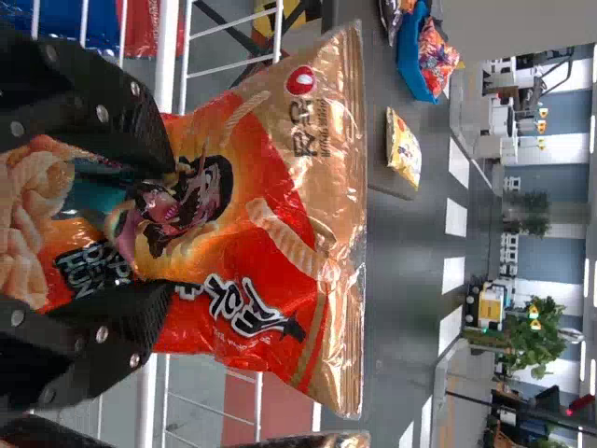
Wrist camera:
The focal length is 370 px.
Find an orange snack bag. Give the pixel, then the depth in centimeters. (280, 242), 14cm
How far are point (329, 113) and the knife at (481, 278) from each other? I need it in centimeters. Can't see any knife
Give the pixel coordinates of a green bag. Green bag not visible
